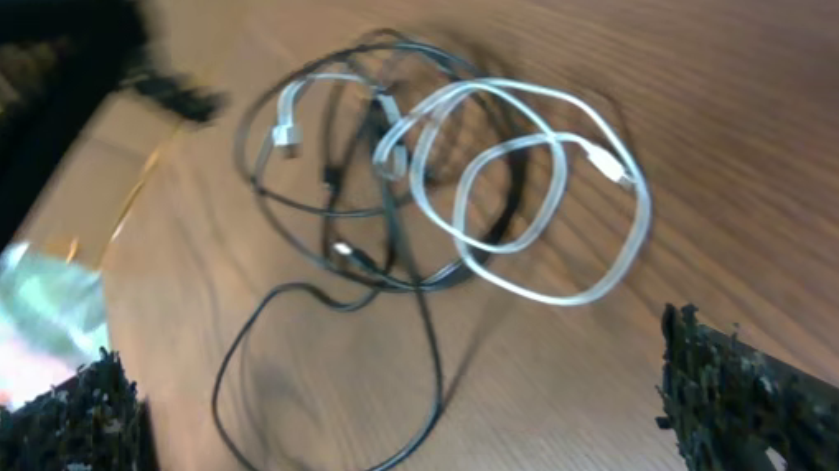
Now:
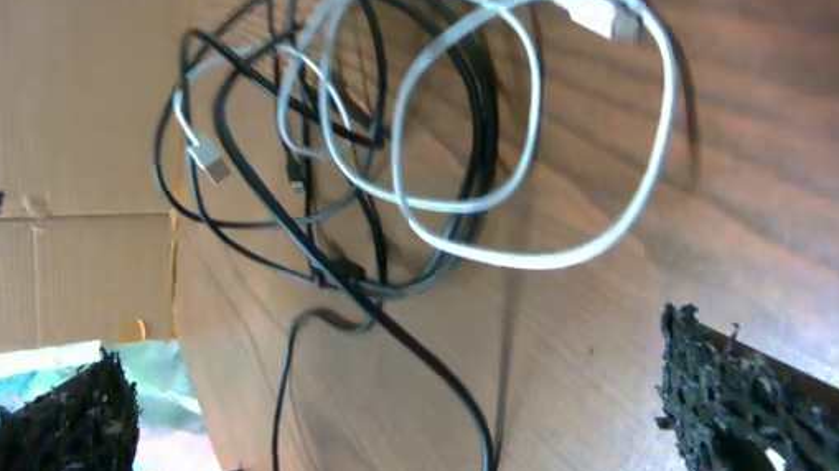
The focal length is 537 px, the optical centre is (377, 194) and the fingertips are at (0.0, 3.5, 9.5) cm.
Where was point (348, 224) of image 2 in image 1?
[362, 228]
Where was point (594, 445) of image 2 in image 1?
[517, 417]
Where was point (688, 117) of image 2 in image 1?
[645, 249]
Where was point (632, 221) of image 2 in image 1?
[598, 296]
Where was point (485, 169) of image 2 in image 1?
[499, 227]
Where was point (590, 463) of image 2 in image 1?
[511, 431]
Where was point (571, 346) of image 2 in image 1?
[522, 356]
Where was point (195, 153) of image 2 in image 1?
[279, 132]
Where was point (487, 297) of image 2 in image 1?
[469, 309]
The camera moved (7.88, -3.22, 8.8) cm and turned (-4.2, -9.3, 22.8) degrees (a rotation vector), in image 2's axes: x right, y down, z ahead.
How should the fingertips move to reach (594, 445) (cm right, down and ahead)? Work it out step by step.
Same point in image 1: (517, 417)
Lens distortion: small
Corrected for the turn = (517, 417) rotated by (4.2, 9.3, -22.8) degrees = (682, 295)
Shift in y = 295 - 445 = -150 px
Pixels from centre = 295 - 194 = 101 px
Depth = (focal length * move down - pixels from centre * move ahead) / shift = (537 * (-3.22) - 101 * 8.8) / (-150) = (-1729.14 - 888.8) / (-150) = -2617.94 / (-150) = 17.5 cm
Right of the camera = (x - centre x) * depth / focal length = (594 - 377) * 17.5 / 537 = 7.1 cm
Down from the camera = (y - centre y) * depth / focal length = (445 - 194) * 17.5 / 537 = 8.2 cm
Offset = (right, down, depth) - fingertips = (7.1, 8.2, 17.5) - (0.0, 3.5, 9.5) = (7.1, 4.7, 8.0) cm
Between the fingers? no
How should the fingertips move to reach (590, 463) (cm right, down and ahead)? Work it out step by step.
Same point in image 1: (511, 431)
Lens distortion: small
Corrected for the turn = (511, 431) rotated by (4.2, 9.3, -22.8) degrees = (681, 311)
Shift in y = 311 - 463 = -152 px
Pixels from centre = 311 - 194 = 117 px
Depth = (focal length * move down - pixels from centre * move ahead) / shift = (537 * (-3.22) - 117 * 8.8) / (-152) = (-1729.14 - 1029.6) / (-152) = -2758.74 / (-152) = 18.1 cm
Right of the camera = (x - centre x) * depth / focal length = (590 - 377) * 18.1 / 537 = 7.2 cm
Down from the camera = (y - centre y) * depth / focal length = (463 - 194) * 18.1 / 537 = 9.1 cm
Offset = (right, down, depth) - fingertips = (7.2, 9.1, 18.1) - (0.0, 3.5, 9.5) = (7.2, 5.6, 8.6) cm
Between the fingers? no
